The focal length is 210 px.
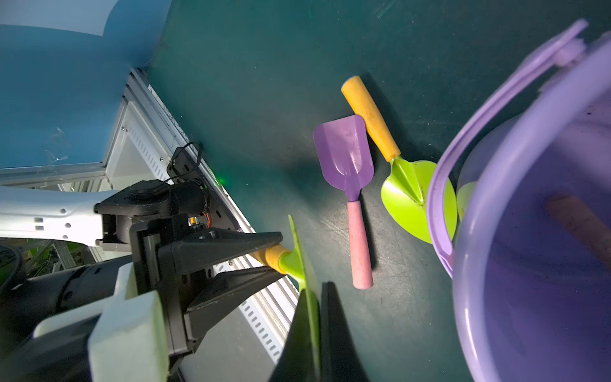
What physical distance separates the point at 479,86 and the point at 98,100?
2.247ft

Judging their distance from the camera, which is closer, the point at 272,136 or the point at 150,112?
the point at 272,136

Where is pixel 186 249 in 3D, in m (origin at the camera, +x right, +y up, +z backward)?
(-0.080, -0.044, -0.144)

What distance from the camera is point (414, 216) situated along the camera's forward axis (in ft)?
0.70

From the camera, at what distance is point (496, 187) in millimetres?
79

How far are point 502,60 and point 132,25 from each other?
0.58 meters

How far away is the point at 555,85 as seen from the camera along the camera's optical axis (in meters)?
0.07

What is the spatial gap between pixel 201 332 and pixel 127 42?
532mm

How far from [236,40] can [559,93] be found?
1.239 feet

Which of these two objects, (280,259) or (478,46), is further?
(478,46)

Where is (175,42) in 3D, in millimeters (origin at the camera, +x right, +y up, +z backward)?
(-247, 240, -404)

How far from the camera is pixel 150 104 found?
462 millimetres

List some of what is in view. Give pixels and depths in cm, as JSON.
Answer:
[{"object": "purple trowel", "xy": [347, 159], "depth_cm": 27.0}]

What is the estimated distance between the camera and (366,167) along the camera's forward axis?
0.867 ft

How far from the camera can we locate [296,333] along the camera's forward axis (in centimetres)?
6.6

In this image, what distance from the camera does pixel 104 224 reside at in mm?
264

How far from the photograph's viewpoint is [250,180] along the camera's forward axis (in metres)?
0.36

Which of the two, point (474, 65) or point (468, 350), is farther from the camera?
point (474, 65)
